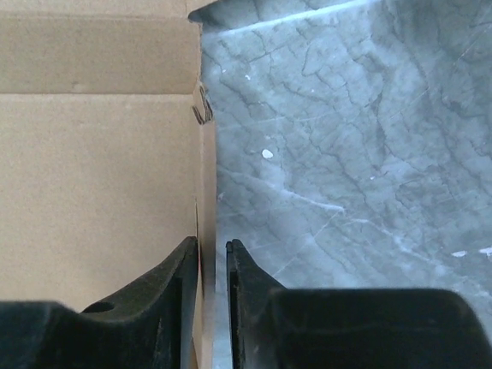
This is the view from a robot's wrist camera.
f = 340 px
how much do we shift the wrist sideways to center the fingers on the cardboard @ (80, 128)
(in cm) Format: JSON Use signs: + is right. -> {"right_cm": -5.5}
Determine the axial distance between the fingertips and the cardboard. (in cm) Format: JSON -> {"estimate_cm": 2.6}
